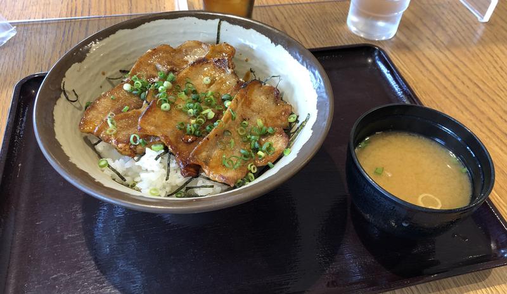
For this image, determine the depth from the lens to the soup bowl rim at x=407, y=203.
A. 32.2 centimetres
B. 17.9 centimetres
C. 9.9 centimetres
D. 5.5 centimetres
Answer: A. 32.2 centimetres
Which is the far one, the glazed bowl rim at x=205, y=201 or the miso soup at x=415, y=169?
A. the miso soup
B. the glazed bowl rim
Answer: A. the miso soup
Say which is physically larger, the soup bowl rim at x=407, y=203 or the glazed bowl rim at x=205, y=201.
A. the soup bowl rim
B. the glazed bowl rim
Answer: B. the glazed bowl rim
